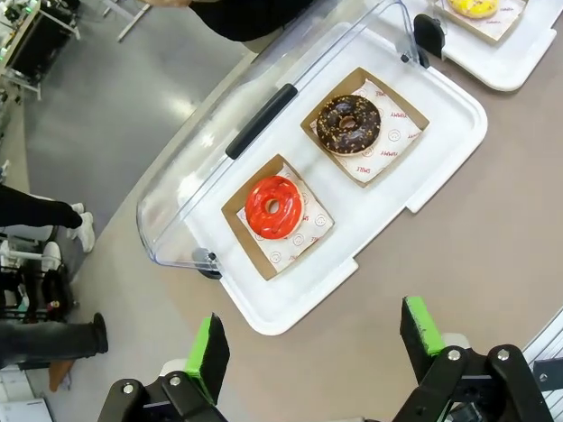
distance camera to the spot at column 81, row 265: 2187 mm
depth margin the spot at column 101, row 67 over the spot at column 225, row 286: 2170 mm
camera range to the chocolate donut near column 347, row 124: 451 mm
closer to camera (the spot at column 130, row 97 vs the spot at column 343, row 301): the spot at column 343, row 301
relative depth the red donut near column 272, row 207 wrt the spot at column 522, row 303: 149 mm
